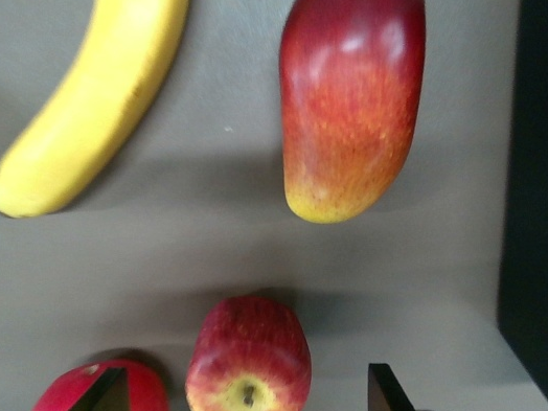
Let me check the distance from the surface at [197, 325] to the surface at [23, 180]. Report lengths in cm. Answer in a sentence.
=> Between the surface at [197, 325] and the surface at [23, 180], the distance is 12.8 centimetres.
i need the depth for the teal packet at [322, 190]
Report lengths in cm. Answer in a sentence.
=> I can't find the teal packet in this picture.
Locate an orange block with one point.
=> I can't find the orange block in this picture.
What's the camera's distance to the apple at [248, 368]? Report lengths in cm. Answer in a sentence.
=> In camera coordinates, the apple at [248, 368] has a depth of 19.5 centimetres.
